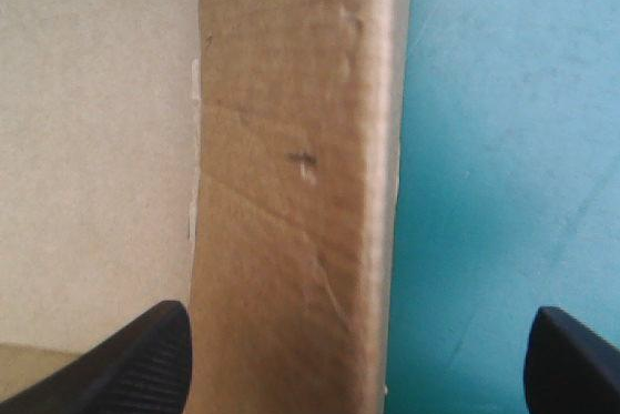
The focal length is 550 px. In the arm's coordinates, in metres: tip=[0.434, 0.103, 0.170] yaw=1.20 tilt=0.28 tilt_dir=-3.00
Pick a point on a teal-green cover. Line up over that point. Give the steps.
Teal-green cover: at (556, 180)
Spot straight below the gripper: (359, 342)
Gap right in the image ≈ 0.059 m
Gap up in the image ≈ 0.031 m
Image right, in the arm's axes = (cos(yaw), sin(yaw)) = (cos(1.20), sin(1.20)) = (0.362, 0.932)
Image up, in the arm's axes = (-sin(yaw), cos(yaw)) = (-0.932, 0.362)
Move = gap right × image right + gap up × image up = 0.059 × (0.362, 0.932) + 0.031 × (-0.932, 0.362) = (-0.008, 0.066) m
Goal = tip + move = (0.434, 0.103) + (-0.008, 0.066) = (0.426, 0.169) m
Length of the move = √((-0.008)² + 0.066²) = 0.066 m
Already lined up (within 0.02 m)? 0.066 ≥ 0.02, so no
